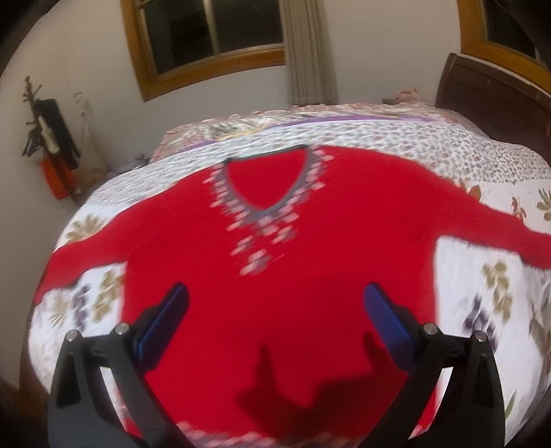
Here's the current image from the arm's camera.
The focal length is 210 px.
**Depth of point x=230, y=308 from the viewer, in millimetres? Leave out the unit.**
227

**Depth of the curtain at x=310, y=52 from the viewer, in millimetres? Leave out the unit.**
1201

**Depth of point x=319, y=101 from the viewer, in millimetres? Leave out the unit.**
1523

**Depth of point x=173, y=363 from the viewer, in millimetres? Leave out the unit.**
190

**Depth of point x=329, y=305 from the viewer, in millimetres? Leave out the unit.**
209

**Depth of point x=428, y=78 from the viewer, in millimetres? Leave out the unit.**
1099

